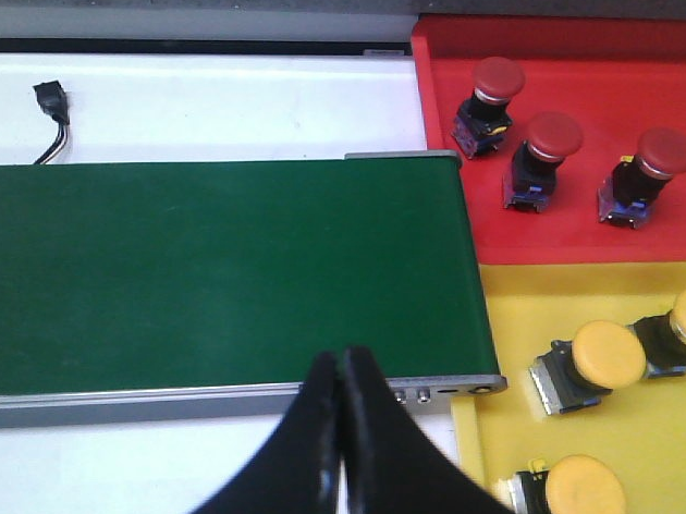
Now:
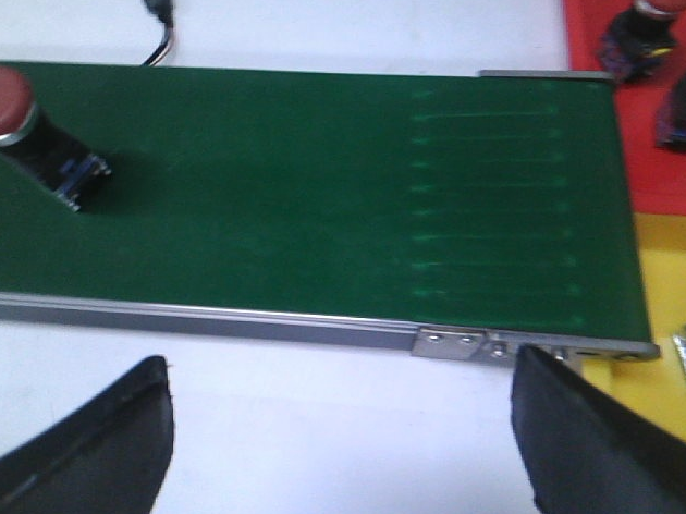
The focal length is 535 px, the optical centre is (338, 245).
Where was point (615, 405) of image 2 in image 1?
on the gripper
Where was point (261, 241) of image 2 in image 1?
[149, 320]
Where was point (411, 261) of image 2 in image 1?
[291, 326]
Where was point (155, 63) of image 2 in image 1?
[47, 160]
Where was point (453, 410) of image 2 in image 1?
hidden
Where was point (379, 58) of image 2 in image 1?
[265, 145]
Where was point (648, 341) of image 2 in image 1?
[497, 373]
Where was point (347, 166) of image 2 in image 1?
[230, 243]
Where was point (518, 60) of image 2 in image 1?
[387, 141]
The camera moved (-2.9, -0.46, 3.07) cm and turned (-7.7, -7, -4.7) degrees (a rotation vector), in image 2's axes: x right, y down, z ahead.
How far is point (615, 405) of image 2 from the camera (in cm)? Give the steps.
Match in image 1: it moves with the camera, so can't triangulate
Estimated depth ~ 8.8 cm
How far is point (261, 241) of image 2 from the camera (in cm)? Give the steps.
Match in image 1: (149, 320)
Lens distortion: small
With the camera's turn undone = (149, 320) rotated by (7.7, 7, 4.7) degrees = (219, 234)
Disparity in x = 219 - 261 = -42 px
Pixels from centre = 219 - 338 = -119 px
Depth = (focal length * move right - pixels from centre * move ahead) / disparity = (535 * (-2.9) - (-119) * 3.07) / (-42) = (-1551.5 - (-365.33)) / (-42) = -1186.17 / (-42) = 28.2 cm
